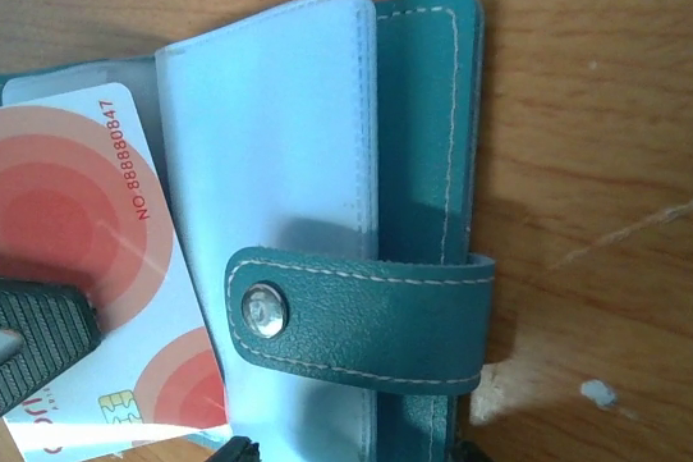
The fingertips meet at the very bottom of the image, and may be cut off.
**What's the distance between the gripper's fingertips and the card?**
87 millimetres

